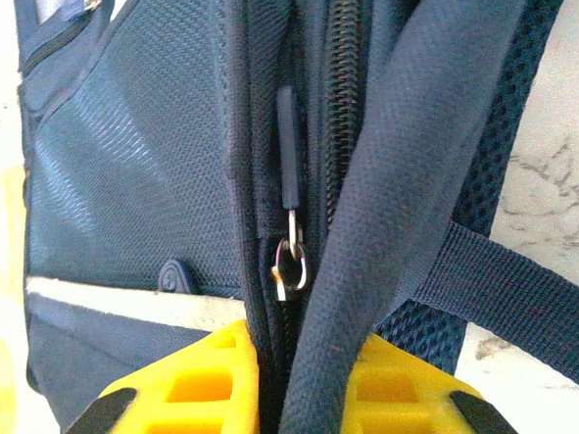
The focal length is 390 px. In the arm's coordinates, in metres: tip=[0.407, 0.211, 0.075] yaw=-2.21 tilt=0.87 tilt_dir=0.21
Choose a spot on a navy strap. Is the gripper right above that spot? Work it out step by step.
Navy strap: at (483, 282)
Where the gripper would land: (295, 350)
Offset right in the picture ≈ 0.031 m
Offset up in the picture ≈ 0.014 m
Picture right, in the arm's axes = (cos(yaw), sin(yaw)) = (cos(-2.21), sin(-2.21)) = (-0.597, -0.803)
Picture up, in the arm's axes = (-sin(yaw), cos(yaw)) = (0.803, -0.597)
Move = offset right × picture right + offset up × picture up = 0.031 × (-0.597, -0.803) + 0.014 × (0.803, -0.597) = (-0.007, -0.033) m
Target = tip + move = (0.407, 0.211) + (-0.007, -0.033) = (0.400, 0.178) m
Length of the move = √((-0.007)² + (-0.033)²) = 0.034 m
Lined up (within 0.02 m)? 0.034 ≥ 0.02, so no
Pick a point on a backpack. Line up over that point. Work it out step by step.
Backpack: at (269, 145)
Where the gripper would land: (295, 350)
Offset right in the picture ≈ -0.006 m
Offset up in the picture ≈ 0.050 m
Picture right, in the arm's axes = (cos(yaw), sin(yaw)) = (cos(-2.21), sin(-2.21)) = (-0.597, -0.803)
Picture up, in the arm's axes = (-sin(yaw), cos(yaw)) = (0.803, -0.597)
Move = offset right × picture right + offset up × picture up = -0.006 × (-0.597, -0.803) + 0.050 × (0.803, -0.597) = (0.044, -0.025) m
Target = tip + move = (0.407, 0.211) + (0.044, -0.025) = (0.451, 0.186) m
Length of the move = √(0.044² + (-0.025)²) = 0.051 m
Lined up already (within 0.02 m)? 0.051 ≥ 0.02, so no
